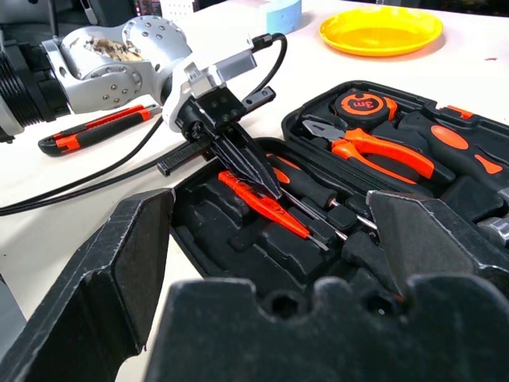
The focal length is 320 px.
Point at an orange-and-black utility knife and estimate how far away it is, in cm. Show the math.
Position in the image: (94, 132)
Edges: (41, 150), (157, 110)
Size in pixels = √((157 - 41)² + (150 - 110)²) = 123 px
Real size ≈ 14.5 cm
Depth = focal length · real size / size in pixels = 320 · 14.5 / 123 = 37.7 cm
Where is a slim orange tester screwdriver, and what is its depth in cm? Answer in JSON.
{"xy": [266, 205], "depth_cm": 25.3}
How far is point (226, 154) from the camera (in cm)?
26.7
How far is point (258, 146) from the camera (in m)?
0.268
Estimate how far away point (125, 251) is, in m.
0.063
